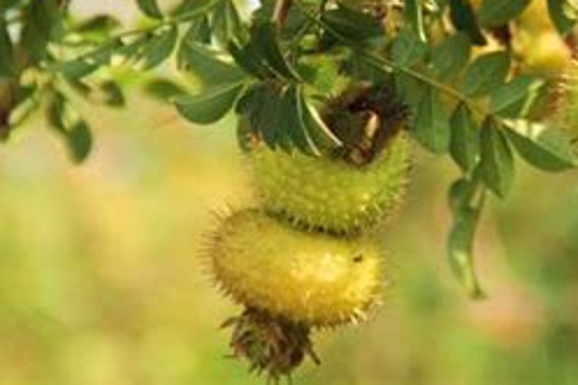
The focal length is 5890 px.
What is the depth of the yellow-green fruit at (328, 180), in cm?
109.5
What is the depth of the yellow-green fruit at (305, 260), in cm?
109.4
